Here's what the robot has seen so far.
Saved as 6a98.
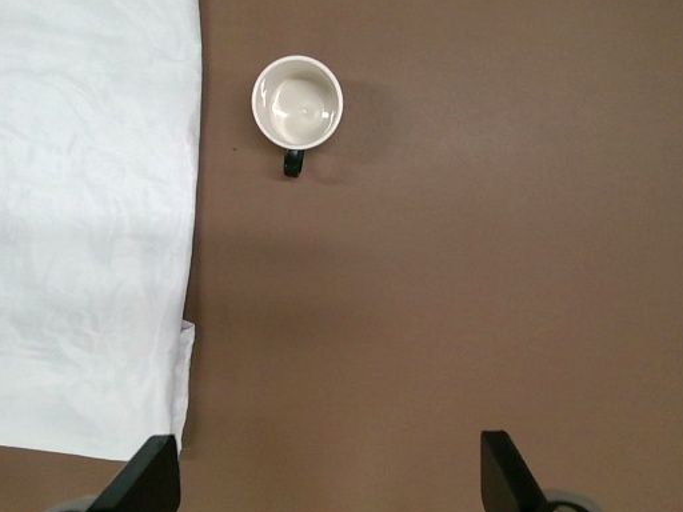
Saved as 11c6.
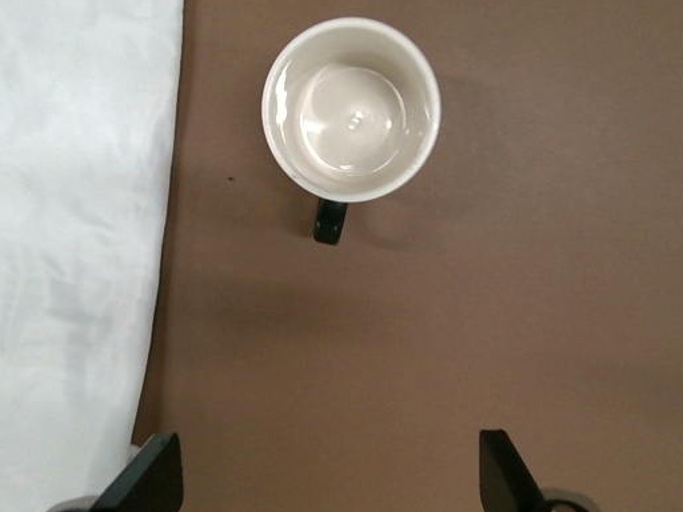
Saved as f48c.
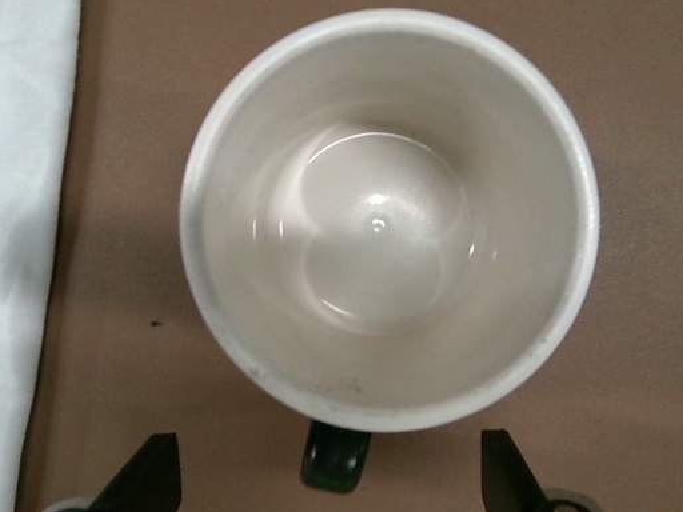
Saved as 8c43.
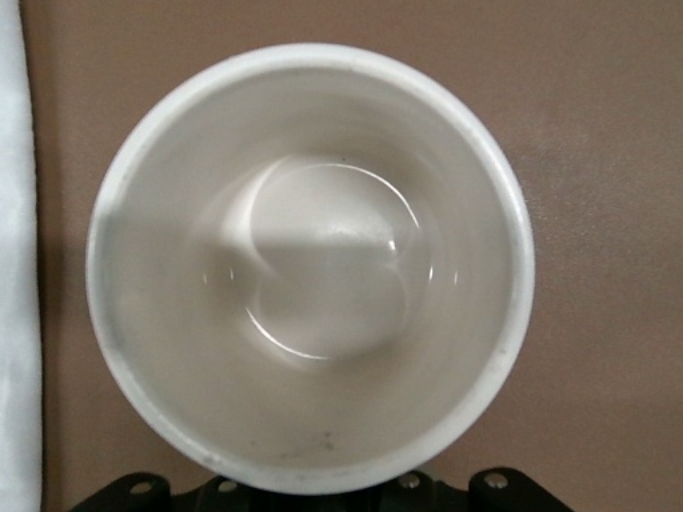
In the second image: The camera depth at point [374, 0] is 13.5 inches.
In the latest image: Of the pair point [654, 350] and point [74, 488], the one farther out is point [74, 488].
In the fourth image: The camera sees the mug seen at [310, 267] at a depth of 7.3 inches.
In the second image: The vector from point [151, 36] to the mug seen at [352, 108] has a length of 5.8 inches.
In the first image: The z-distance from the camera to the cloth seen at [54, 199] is 25.6 inches.
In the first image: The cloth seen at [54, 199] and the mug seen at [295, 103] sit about 12.7 inches from each other.
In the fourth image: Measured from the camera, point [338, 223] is 7.3 inches away.
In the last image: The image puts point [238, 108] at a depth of 4.7 inches.
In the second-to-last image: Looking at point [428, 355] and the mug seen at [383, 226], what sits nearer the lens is point [428, 355].
